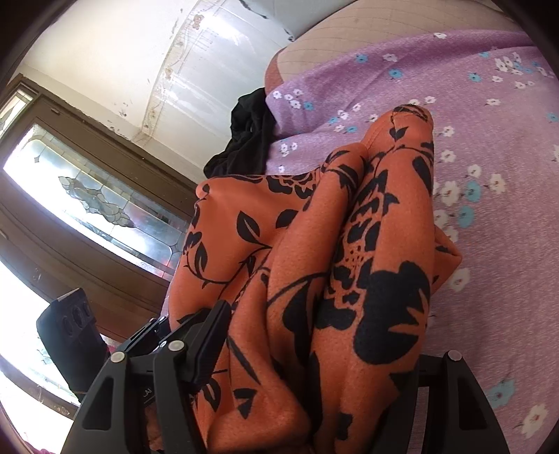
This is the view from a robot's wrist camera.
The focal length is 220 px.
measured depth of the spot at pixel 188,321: 0.147 meters.
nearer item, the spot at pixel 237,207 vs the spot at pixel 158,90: The spot at pixel 237,207.
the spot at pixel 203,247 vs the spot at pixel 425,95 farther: The spot at pixel 425,95.
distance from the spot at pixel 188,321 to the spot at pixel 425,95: 0.414 meters.
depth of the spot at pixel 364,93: 0.311 meters.
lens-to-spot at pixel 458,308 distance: 0.115 meters.
